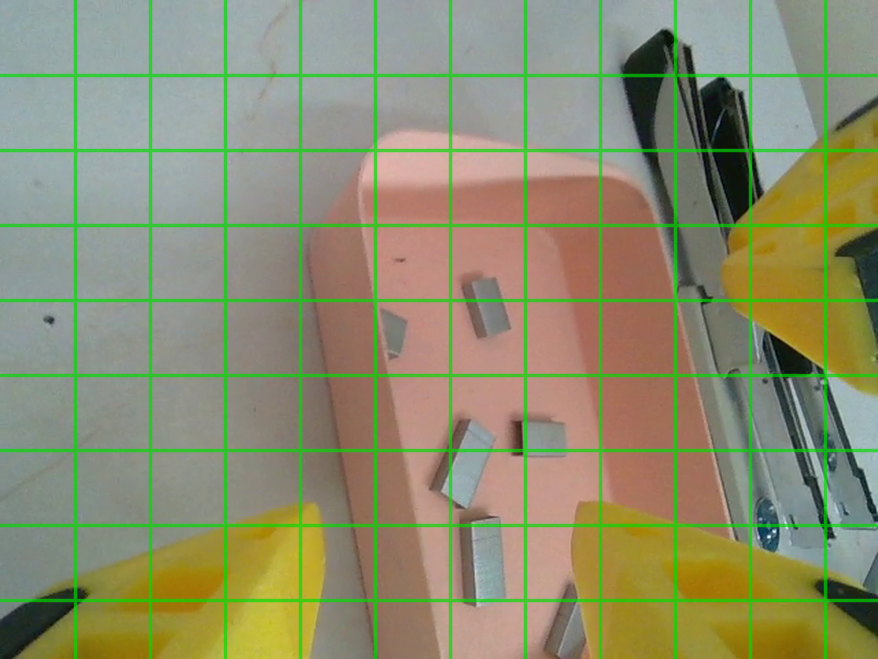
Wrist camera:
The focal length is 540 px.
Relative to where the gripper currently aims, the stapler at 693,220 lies 5.1 inches to the right and 0.0 inches up.
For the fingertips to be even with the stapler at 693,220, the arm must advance 8.3 inches.
